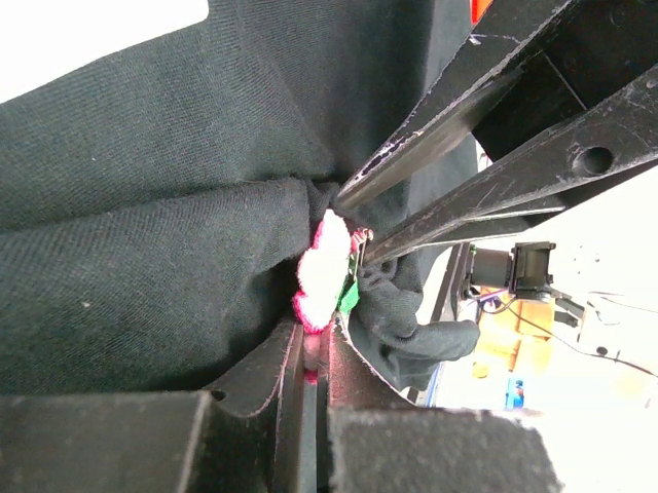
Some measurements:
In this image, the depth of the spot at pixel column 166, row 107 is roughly 81 mm.
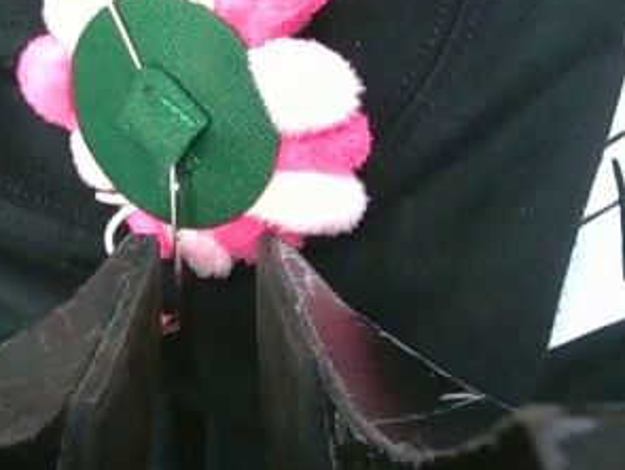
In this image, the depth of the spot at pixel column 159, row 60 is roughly 134 mm.
